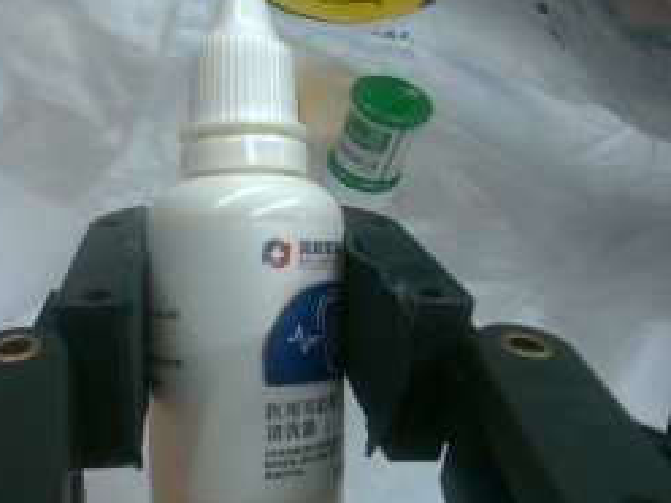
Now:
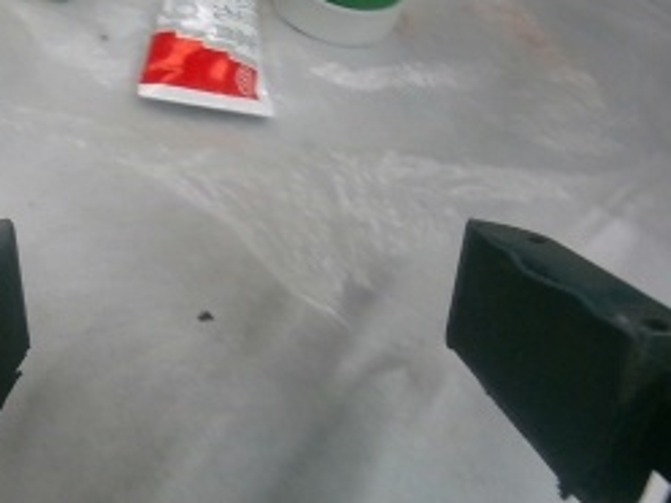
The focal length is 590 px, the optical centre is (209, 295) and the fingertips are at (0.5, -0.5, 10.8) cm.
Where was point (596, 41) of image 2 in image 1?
[514, 201]
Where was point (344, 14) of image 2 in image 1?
[362, 196]
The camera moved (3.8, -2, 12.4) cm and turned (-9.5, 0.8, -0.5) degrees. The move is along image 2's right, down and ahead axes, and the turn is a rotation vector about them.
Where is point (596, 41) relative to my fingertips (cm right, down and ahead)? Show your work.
In image 1: (514, 201)
Lens distortion: small
With the camera's turn undone = (514, 201) rotated by (9.5, -0.8, 0.5) degrees = (517, 101)
Parallax in x = 517 − 596 = -79 px
Pixels from centre = 517 − 209 = 308 px
Depth = (focal length × move right − pixels from centre × move ahead) ÷ parallax = (590 × 3.8 − 308 × 12.4) ÷ (-79) = (2242 − 3819.2) ÷ (-79) = -1577.2 ÷ (-79) = 20.0 cm
Right of the camera ≈ 13.3 cm
Down from the camera ≈ -8.7 cm
From the fingertips = (right, down, depth) − fingertips = (13.3, -8.7, 20.0) − (0.5, -0.5, 10.8) = (12.8, -8.2, 9.2) cm
If I closed now, would that point be between the fingertips? no
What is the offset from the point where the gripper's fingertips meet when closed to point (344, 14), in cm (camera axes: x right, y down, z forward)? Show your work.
In image 1: (362, 196)
Lens distortion: small
With the camera's turn undone = (362, 196) rotated by (9.5, -0.8, 0.5) degrees = (361, 94)
Parallax in y = 94 − 14 = 80 px
Pixels from centre = 94 − 295 = -201 px
Depth = (focal length × move down − pixels from centre × move ahead) ÷ parallax = (590 × (-2) − (-201) × 12.4) ÷ 80 = (-1180 − (-2492.4)) ÷ 80 = 1312.4 ÷ 80 = 16.4 cm
Right of the camera = (x − centre x) × depth ÷ focal length = (344 − 209) × 16.4 ÷ 590 = 3.8 cm
Down from the camera = (y − centre y) × depth ÷ focal length = (14 − 295) × 16.4 ÷ 590 = -7.8 cm
From the fingertips = (right, down, depth) − fingertips = (3.8, -7.8, 16.4) − (0.5, -0.5, 10.8) = (3.3, -7.3, 5.6) cm
If I closed now, would that point be between the fingertips? no
